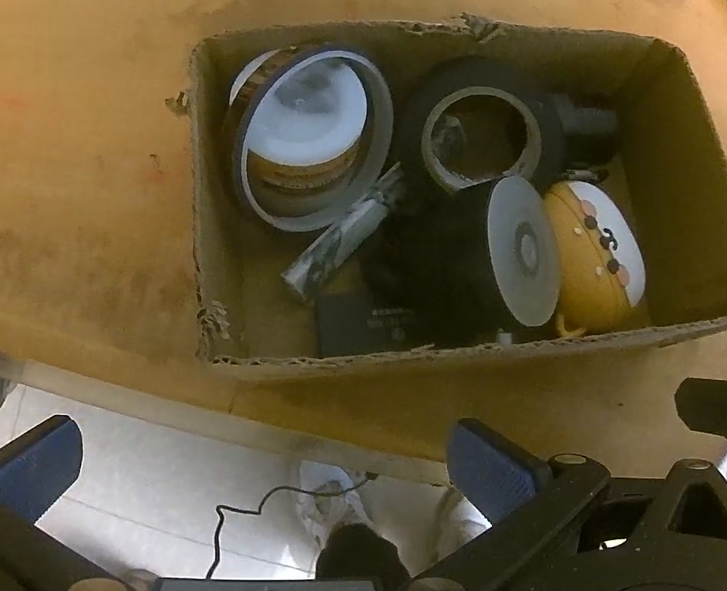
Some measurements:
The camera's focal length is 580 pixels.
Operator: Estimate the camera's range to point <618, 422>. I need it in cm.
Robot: 27.0 cm
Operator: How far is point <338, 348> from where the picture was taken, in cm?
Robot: 23.9 cm
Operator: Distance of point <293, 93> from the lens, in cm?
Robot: 21.3 cm
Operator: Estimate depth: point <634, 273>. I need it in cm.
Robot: 23.8 cm
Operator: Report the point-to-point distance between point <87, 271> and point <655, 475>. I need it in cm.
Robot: 31.1 cm
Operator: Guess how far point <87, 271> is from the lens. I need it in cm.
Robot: 25.6 cm
